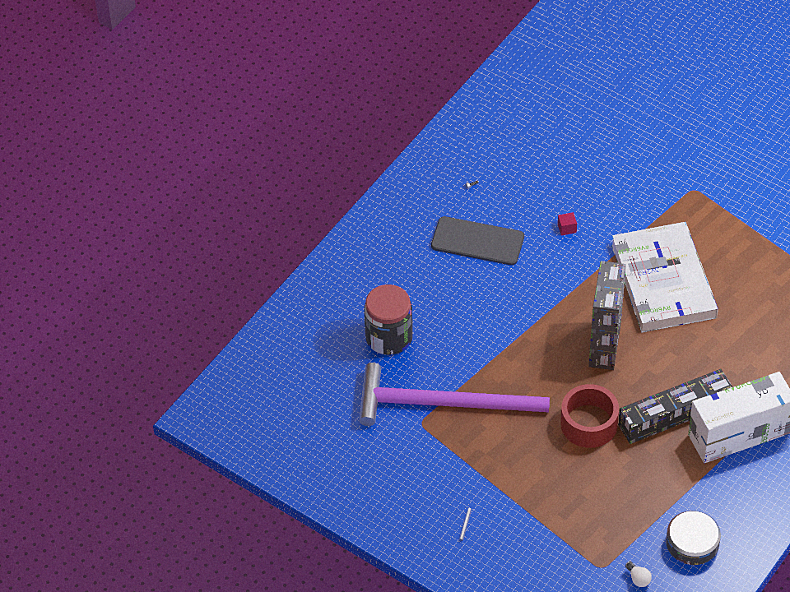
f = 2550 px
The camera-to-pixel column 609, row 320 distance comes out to 4.2 m.
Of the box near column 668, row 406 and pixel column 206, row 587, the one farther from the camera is pixel column 206, row 587.
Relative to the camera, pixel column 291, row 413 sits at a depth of 4.2 m.
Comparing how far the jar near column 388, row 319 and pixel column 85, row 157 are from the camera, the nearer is the jar near column 388, row 319.
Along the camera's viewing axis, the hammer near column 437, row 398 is 4.2 m out.
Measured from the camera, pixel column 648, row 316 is 4.3 m away.
